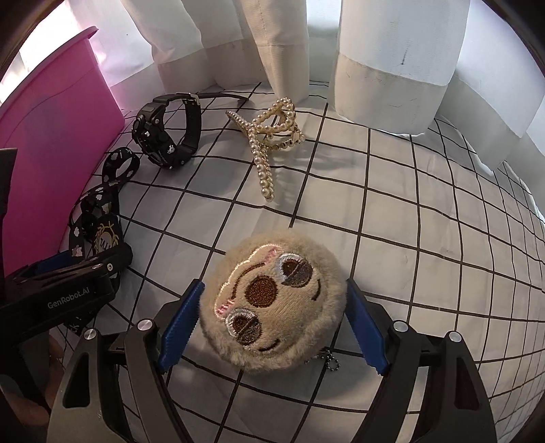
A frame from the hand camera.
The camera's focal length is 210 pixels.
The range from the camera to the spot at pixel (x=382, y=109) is 14.8 centimetres.
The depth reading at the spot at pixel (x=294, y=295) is 8.6 centimetres.
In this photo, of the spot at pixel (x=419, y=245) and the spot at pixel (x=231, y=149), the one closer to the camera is the spot at pixel (x=419, y=245).
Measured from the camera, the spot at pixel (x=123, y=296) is 13.2 centimetres away.
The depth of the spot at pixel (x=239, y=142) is 18.1 centimetres.
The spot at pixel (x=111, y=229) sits 14.5 centimetres from the camera.
